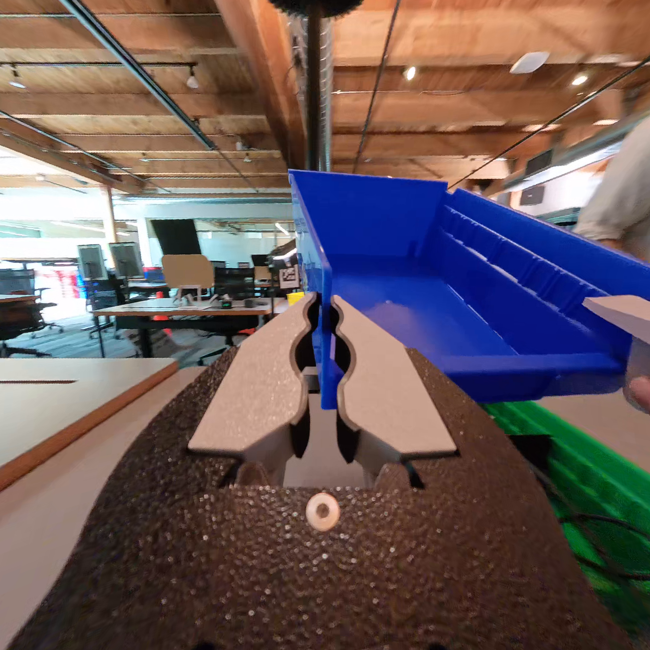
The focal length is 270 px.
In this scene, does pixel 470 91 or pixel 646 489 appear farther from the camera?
pixel 470 91

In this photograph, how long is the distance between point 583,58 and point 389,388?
459.9 centimetres

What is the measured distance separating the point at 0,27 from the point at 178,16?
179.4 centimetres

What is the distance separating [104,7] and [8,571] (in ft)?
14.549

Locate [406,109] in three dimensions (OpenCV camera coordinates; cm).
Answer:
(117.3, -309.6, 391.2)

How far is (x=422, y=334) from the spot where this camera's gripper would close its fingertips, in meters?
0.140

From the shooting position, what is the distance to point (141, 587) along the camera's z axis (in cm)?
4.1

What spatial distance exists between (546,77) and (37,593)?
5.768 meters

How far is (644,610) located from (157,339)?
2.997 meters

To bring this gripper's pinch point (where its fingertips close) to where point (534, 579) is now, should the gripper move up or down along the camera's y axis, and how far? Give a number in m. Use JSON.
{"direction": "down", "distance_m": 0.054}

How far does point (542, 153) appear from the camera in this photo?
4551 mm

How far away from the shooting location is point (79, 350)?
11.102 feet

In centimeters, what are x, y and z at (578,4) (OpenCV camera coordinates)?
(241.6, -305.0, 259.6)

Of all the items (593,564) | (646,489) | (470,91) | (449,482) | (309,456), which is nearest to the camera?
(449,482)

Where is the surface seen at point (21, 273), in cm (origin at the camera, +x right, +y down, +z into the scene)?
(-335.5, -56.6, 301.2)

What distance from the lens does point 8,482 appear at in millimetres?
368

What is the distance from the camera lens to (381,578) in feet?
0.139

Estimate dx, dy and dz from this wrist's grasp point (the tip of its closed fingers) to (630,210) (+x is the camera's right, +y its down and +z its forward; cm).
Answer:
(88.7, -31.9, 63.9)

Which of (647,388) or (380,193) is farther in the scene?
(380,193)

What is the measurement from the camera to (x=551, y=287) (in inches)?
8.66

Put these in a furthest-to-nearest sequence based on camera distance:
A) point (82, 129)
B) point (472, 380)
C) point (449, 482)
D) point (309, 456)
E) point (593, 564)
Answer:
point (82, 129)
point (309, 456)
point (593, 564)
point (472, 380)
point (449, 482)

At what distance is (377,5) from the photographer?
2.599 meters

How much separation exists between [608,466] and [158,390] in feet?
2.530

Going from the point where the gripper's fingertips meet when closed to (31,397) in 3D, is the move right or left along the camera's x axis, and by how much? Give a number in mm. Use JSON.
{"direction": "left", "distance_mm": 600}

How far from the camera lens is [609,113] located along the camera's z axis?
12.770 feet

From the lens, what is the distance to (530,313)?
236 mm

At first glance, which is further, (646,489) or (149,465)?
(646,489)
